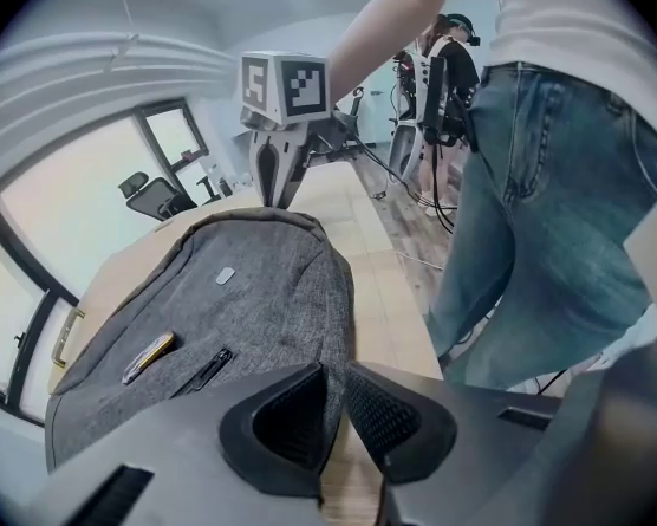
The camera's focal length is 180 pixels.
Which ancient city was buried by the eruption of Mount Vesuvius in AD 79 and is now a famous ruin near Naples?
Pompeii
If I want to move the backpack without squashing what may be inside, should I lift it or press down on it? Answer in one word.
Lift
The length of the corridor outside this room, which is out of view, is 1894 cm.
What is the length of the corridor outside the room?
The corridor outside the room is 1894 cm long.
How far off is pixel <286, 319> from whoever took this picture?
13.4 centimeters
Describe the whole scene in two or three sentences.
A grey backpack lies on a light wooden table, with the dark jaws of a gripper in front of it and another gripper carrying a black-and-white marker cube at its far end. A person in blue jeans and a white top stands beside the table. Behind them are another person wearing dark gear, some office chairs and bright windows.
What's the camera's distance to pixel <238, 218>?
23.8 centimeters
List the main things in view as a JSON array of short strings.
["backpack", "table", "grippers", "marker cube", "people", "office chairs", "windows", "cables"]
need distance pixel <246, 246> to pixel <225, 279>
4.9 centimeters
